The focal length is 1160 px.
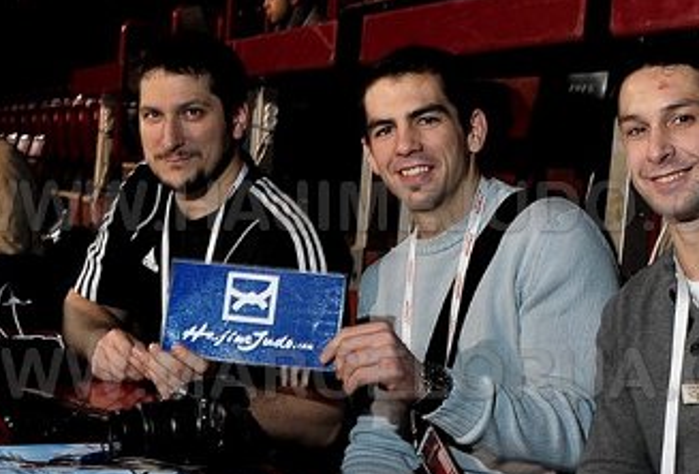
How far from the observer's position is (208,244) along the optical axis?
2.01m

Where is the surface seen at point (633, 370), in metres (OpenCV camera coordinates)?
(0.35, 0.17, 1.42)

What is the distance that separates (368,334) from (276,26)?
5095 millimetres

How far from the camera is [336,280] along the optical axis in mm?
1338

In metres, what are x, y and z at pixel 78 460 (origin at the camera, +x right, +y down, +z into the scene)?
(-0.30, 0.25, 1.29)

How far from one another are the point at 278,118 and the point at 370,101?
293 centimetres

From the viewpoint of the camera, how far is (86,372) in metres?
1.87

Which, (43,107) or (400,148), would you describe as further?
(43,107)

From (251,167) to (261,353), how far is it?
762 millimetres

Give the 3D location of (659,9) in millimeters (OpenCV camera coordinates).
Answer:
(712, -522, 2659)

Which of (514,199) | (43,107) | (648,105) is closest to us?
(648,105)

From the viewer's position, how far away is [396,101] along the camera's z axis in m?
1.83

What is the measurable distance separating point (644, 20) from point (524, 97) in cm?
102

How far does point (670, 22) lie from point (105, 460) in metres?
1.81

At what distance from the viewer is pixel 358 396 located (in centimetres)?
183

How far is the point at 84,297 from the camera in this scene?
216cm

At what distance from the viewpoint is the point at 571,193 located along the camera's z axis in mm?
2883

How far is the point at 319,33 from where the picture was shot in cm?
475

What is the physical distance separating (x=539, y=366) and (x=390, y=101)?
510mm

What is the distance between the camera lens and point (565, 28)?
3.04 metres

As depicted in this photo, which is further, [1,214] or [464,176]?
[1,214]

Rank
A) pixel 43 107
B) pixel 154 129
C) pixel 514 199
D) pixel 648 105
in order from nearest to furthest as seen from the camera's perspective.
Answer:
pixel 648 105, pixel 514 199, pixel 154 129, pixel 43 107

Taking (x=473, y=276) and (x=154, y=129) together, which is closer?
(x=473, y=276)
